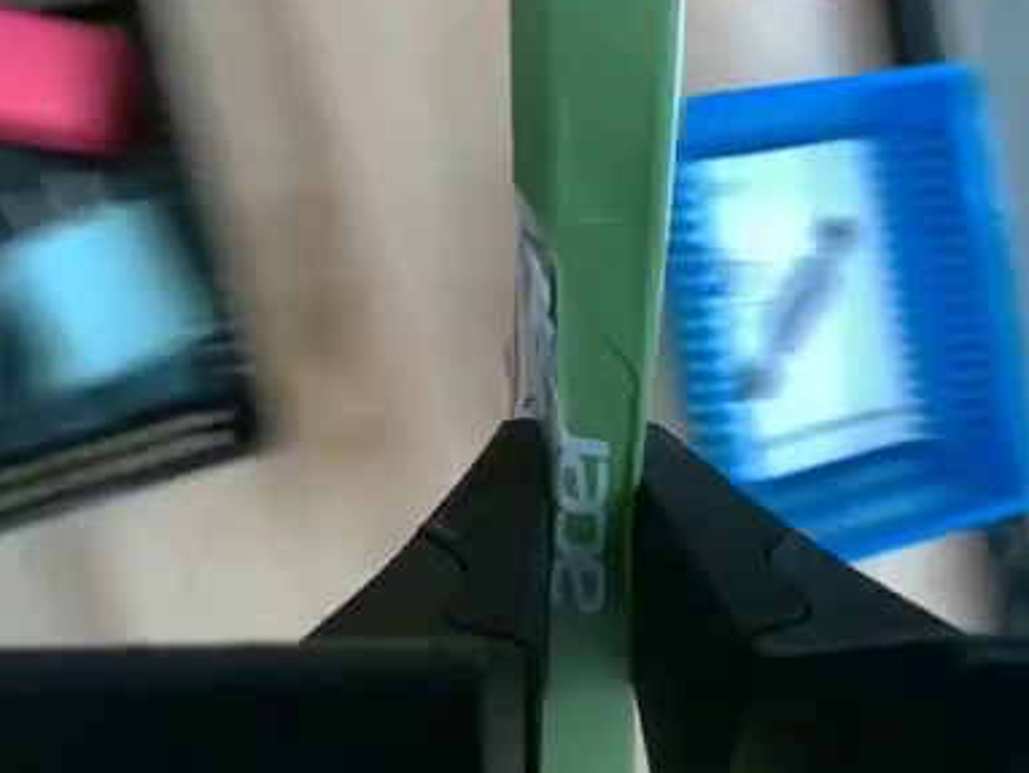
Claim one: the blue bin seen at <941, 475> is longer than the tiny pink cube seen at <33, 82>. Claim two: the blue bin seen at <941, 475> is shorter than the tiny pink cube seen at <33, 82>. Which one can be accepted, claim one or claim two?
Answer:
Claim one
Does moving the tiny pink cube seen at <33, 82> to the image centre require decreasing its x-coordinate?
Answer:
No
